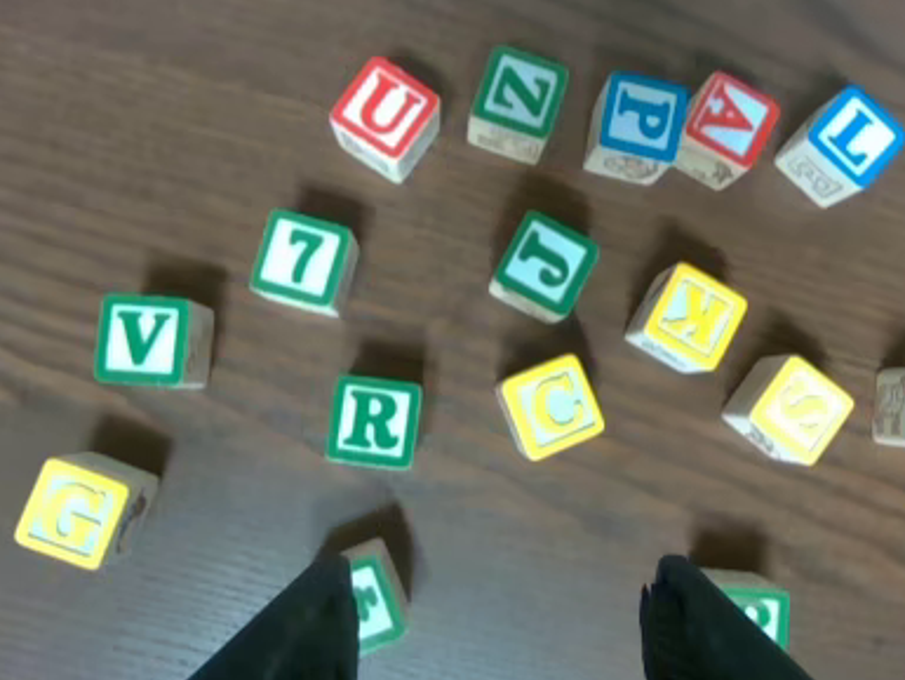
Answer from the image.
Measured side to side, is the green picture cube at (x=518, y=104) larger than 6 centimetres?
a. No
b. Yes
a.
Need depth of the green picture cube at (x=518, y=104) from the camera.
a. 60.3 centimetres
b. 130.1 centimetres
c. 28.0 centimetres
c.
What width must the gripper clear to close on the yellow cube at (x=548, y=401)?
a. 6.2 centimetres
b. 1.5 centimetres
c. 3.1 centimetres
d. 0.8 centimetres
c.
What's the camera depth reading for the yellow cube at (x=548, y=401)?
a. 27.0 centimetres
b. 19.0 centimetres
a.
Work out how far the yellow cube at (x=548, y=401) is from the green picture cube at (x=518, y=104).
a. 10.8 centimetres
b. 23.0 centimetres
a.
